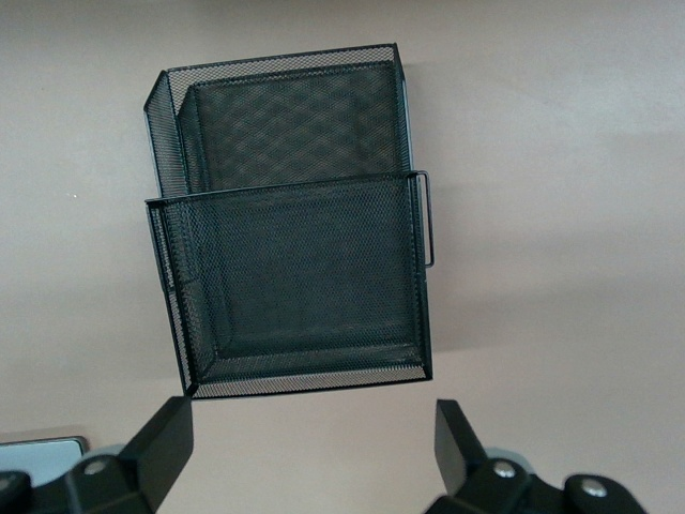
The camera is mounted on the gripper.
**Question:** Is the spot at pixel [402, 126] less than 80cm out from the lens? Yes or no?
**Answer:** yes

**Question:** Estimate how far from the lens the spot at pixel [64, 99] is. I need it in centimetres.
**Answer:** 50.4cm

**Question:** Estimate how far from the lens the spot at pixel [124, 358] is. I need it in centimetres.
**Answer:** 56.5cm

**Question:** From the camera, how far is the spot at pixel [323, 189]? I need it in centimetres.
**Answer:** 51.1cm

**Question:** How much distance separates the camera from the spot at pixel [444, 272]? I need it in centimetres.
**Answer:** 53.3cm

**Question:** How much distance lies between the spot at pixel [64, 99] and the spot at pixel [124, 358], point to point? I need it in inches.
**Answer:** 13.4in

